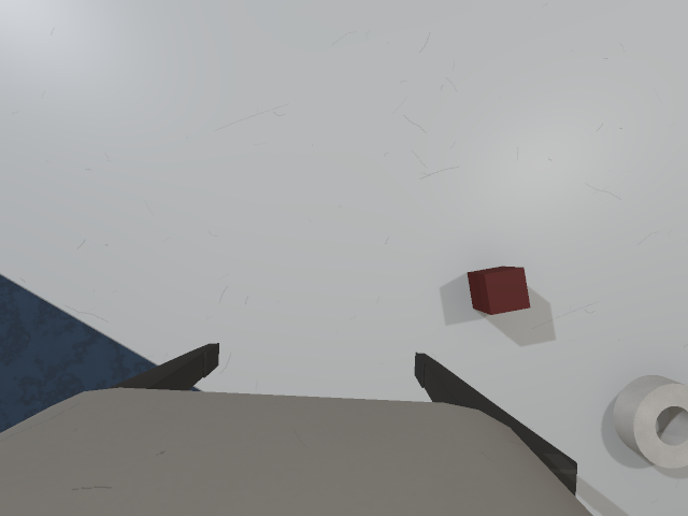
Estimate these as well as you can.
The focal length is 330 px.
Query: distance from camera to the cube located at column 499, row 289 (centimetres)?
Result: 24.8 cm
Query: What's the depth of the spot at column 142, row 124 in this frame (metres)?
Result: 0.262 m
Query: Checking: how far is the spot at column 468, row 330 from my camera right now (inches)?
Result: 10.9 in
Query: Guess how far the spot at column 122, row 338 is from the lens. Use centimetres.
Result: 26.3 cm
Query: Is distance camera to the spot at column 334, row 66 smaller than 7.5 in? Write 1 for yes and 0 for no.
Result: 0
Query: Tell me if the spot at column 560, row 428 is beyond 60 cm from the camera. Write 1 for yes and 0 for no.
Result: 0
